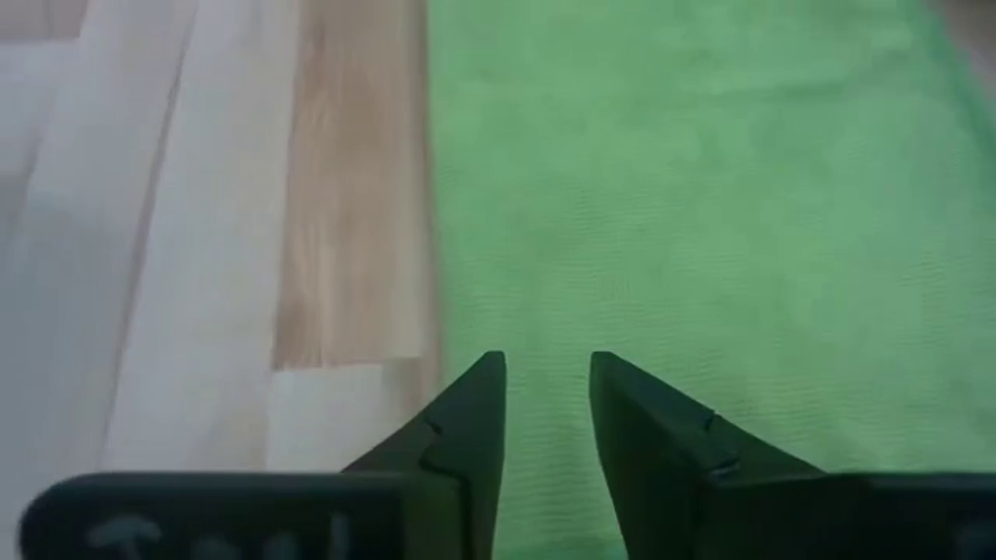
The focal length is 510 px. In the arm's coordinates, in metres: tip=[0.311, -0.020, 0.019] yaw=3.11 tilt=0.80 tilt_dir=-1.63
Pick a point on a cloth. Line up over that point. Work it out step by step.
Cloth: at (713, 171)
Spot straight below the gripper: (534, 403)
Gap right in the picture ≈ 0.065 m
Gap up in the picture ≈ 0.079 m
Picture right, in the arm's axes = (cos(yaw), sin(yaw)) = (cos(3.11), sin(3.11)) = (-1.000, 0.032)
Picture up, in the arm's axes = (-sin(yaw), cos(yaw)) = (-0.032, -1.000)
Move = gap right × picture right + gap up × picture up = 0.065 × (-1.000, 0.032) + 0.079 × (-0.032, -1.000) = (-0.068, -0.077) m
Goal = tip + move = (0.311, -0.020) + (-0.068, -0.077) = (0.243, -0.097) m
Distance to move = √((-0.068)² + (-0.077)²) = 0.103 m
Lined up to begin with (within 0.02 m)? 0.103 ≥ 0.02, so no
